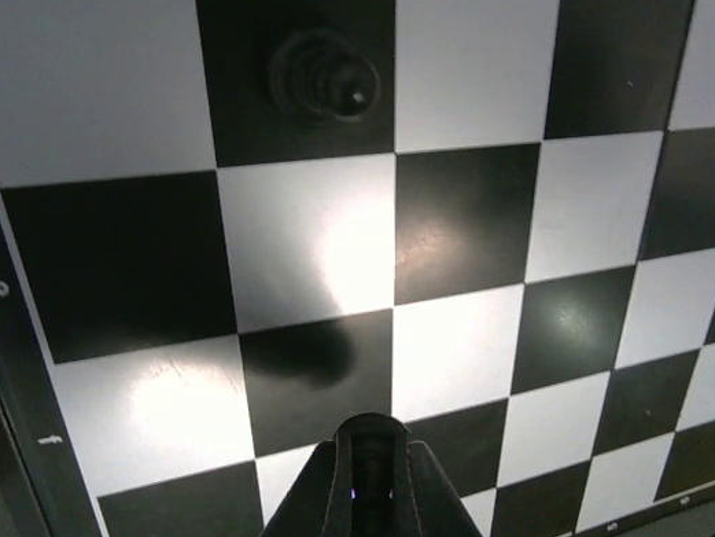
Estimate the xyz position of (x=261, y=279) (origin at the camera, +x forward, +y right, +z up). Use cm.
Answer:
(9.9, -1.7, -0.2)

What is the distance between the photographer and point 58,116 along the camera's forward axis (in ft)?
0.261

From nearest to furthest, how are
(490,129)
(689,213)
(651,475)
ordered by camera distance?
(490,129) → (689,213) → (651,475)

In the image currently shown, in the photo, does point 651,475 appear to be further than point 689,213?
Yes

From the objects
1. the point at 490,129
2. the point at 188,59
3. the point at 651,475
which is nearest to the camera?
the point at 188,59

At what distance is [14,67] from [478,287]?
0.293 feet

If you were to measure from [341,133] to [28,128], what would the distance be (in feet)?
0.155

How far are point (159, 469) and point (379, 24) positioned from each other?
0.094 meters

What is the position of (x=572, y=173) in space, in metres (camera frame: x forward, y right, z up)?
(0.112, 0.045, 0.020)

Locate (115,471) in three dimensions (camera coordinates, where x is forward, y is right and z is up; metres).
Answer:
(0.106, -0.048, -0.040)

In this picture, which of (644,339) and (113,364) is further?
(644,339)

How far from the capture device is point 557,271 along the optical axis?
4.77 inches

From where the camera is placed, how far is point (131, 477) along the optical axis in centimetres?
10.7

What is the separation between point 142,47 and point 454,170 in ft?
0.186

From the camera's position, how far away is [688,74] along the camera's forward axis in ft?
0.366

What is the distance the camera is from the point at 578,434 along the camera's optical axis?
14.7cm

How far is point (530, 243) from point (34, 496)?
0.111 metres

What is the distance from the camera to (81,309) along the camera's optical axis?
91 millimetres

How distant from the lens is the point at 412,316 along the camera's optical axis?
11.3 cm

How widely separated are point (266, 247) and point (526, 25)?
0.061m

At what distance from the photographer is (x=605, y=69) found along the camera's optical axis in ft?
0.344

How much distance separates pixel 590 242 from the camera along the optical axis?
12.1 cm

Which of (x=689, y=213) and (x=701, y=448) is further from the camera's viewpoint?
(x=701, y=448)
